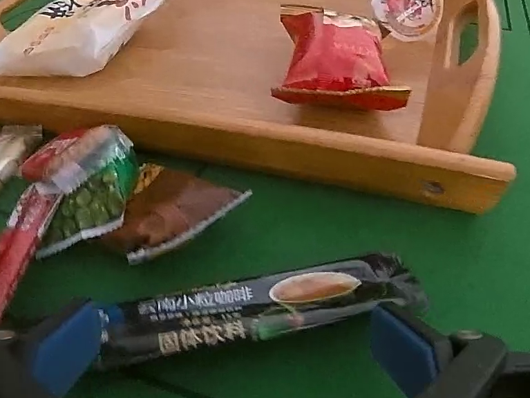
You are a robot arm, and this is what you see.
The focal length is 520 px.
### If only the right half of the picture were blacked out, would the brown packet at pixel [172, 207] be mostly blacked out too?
no

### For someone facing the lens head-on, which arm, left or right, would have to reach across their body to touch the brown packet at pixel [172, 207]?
left

